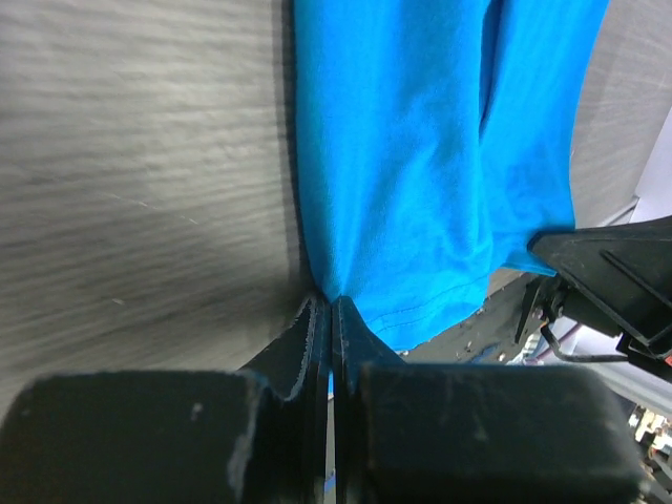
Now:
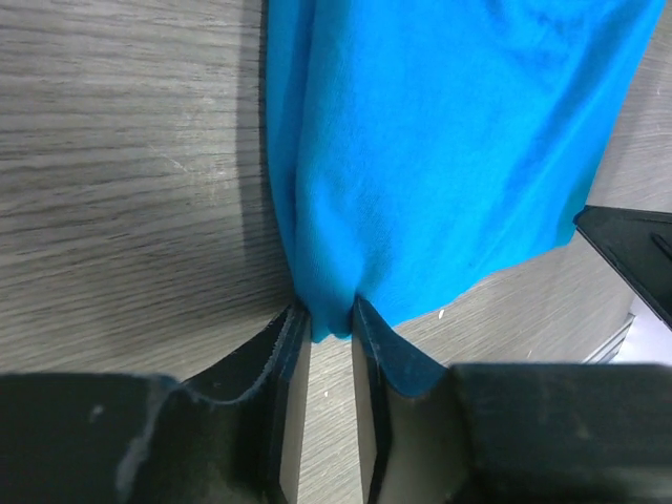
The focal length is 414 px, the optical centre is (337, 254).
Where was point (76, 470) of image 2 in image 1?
on the gripper
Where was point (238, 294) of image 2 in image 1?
moved
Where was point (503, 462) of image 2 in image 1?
on the gripper
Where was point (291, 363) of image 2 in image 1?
on the gripper
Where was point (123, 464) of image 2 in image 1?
on the gripper
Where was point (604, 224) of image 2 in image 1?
moved
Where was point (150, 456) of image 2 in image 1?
on the gripper
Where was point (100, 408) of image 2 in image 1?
on the gripper
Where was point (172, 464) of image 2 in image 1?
on the gripper
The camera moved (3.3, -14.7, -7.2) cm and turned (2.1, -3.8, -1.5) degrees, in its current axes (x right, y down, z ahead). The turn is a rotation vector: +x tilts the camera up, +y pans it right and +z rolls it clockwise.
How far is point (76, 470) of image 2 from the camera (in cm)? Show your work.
Match in image 1: it moves with the camera, so can't triangulate
Depth ≈ 3.0 cm
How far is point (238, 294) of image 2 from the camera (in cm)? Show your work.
Match in image 1: it moved, so can't triangulate
Depth ≈ 13.3 cm
